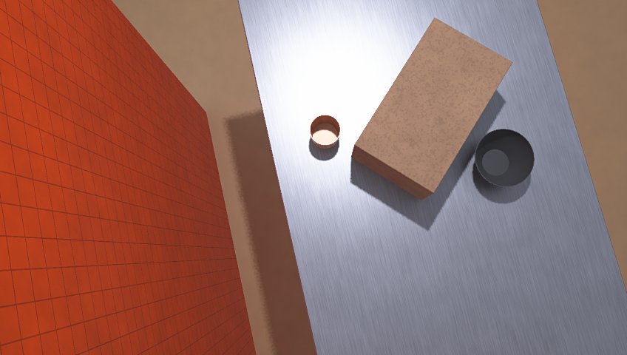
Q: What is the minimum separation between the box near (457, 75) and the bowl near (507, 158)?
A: 0.026 meters
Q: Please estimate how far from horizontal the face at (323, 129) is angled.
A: 0°
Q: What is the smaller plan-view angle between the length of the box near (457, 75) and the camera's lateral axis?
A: 58°
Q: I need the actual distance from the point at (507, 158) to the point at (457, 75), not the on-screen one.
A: 0.187 meters
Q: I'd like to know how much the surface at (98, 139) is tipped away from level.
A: 90°
